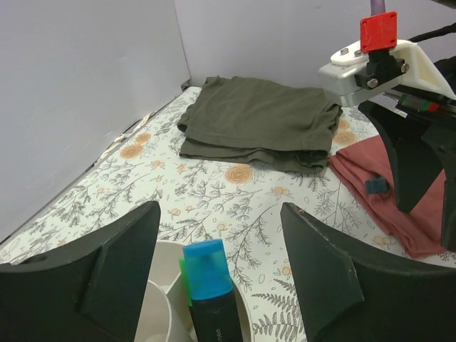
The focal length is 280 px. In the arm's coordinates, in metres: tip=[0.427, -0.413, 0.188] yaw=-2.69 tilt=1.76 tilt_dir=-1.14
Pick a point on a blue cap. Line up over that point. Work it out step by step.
Blue cap: at (209, 279)
Spot straight below the gripper: (228, 252)
Error right in the image ≈ -0.013 m
Error up in the image ≈ -0.013 m
Image right, in the arm's axes = (cos(yaw), sin(yaw)) = (cos(-2.69), sin(-2.69)) = (-0.900, -0.436)
Image up, in the arm's axes = (-sin(yaw), cos(yaw)) = (0.436, -0.900)
Move = error right · image right + error up · image up = -0.013 · (-0.900, -0.436) + (-0.013) · (0.436, -0.900) = (0.006, 0.017) m
Goal = tip + move = (0.427, -0.413) + (0.006, 0.017) = (0.433, -0.396) m
Length of the move = √(0.006² + 0.017²) = 0.018 m
Lined up before moving (within 0.02 m)? 0.018 < 0.02, so yes
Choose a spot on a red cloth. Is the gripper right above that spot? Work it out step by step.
Red cloth: at (357, 163)
Spot straight below the gripper: (228, 252)
Error right in the image ≈ 0.161 m
Error up in the image ≈ 0.185 m
Image right, in the arm's axes = (cos(yaw), sin(yaw)) = (cos(-2.69), sin(-2.69)) = (-0.900, -0.436)
Image up, in the arm's axes = (-sin(yaw), cos(yaw)) = (0.436, -0.900)
Move = error right · image right + error up · image up = 0.161 · (-0.900, -0.436) + 0.185 · (0.436, -0.900) = (-0.064, -0.237) m
Goal = tip + move = (0.427, -0.413) + (-0.064, -0.237) = (0.363, -0.650) m
Length of the move = √((-0.064)² + (-0.237)²) = 0.245 m
Lined up (within 0.02 m)? 0.245 ≥ 0.02, so no
